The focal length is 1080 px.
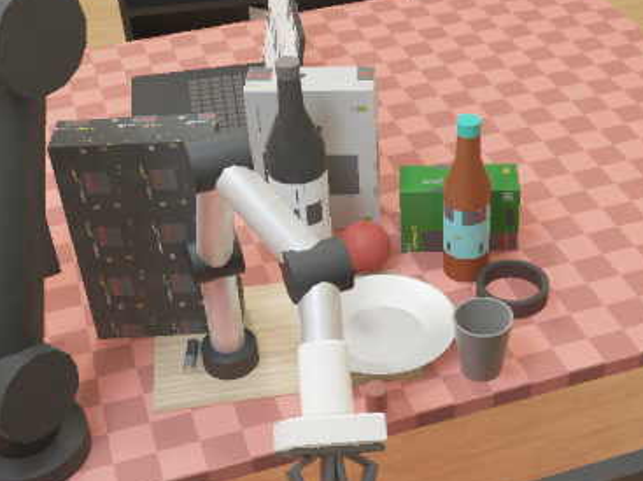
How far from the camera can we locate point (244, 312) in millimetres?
1394

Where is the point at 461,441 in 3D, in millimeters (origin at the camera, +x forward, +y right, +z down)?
(2243, 297, 426)

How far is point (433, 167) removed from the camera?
1.460 meters

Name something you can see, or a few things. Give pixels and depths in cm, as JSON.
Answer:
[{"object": "cup", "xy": [482, 350], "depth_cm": 122.5}, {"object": "box", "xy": [134, 221], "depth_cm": 126.0}, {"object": "plate", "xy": [395, 324], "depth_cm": 134.9}]

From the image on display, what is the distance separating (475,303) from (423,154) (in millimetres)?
459

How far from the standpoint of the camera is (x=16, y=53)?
964 millimetres

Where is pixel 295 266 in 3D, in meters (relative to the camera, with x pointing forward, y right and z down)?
(0.974, -0.023, 0.024)

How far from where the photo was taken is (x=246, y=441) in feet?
3.991

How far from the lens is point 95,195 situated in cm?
123.8

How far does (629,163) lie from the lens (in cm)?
161.8

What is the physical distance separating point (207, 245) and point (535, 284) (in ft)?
1.562

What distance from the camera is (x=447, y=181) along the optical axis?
1348 mm

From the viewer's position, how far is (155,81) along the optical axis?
6.206 feet
